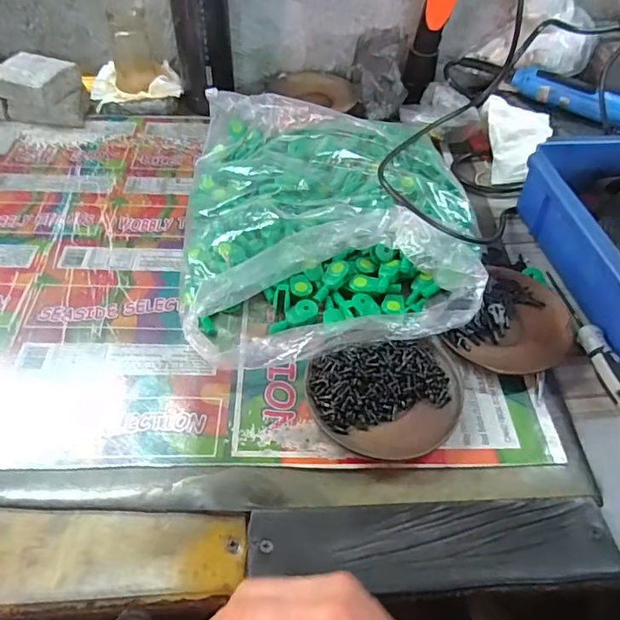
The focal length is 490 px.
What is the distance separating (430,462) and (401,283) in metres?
0.166

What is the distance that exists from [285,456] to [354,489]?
0.170ft

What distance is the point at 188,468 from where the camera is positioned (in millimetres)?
331

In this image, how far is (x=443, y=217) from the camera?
462mm

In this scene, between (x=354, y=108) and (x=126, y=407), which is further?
(x=354, y=108)

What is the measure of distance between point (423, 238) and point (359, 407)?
0.168 metres

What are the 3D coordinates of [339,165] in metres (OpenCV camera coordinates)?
(0.030, -0.149, 0.507)

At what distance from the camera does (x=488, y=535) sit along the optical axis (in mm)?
308

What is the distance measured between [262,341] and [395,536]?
0.178m

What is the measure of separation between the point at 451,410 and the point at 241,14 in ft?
1.849

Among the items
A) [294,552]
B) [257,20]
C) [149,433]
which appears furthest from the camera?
[257,20]

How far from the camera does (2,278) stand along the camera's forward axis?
44.2cm

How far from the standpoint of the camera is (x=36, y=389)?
1.212ft

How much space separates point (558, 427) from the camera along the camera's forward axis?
37.2 cm

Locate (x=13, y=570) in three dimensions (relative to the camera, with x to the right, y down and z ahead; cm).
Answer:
(-17.4, 15.2, 28.8)

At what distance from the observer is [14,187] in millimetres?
533

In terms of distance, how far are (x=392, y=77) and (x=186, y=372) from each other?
475mm

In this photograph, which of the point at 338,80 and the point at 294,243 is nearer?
the point at 294,243

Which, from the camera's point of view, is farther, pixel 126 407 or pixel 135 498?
pixel 126 407

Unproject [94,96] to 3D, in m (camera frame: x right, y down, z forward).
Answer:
(-0.272, -0.270, 0.623)

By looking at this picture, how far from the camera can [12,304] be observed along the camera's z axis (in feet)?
1.385

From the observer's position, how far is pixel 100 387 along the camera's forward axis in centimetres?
37.3

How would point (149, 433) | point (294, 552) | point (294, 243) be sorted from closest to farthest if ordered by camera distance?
point (294, 552), point (149, 433), point (294, 243)
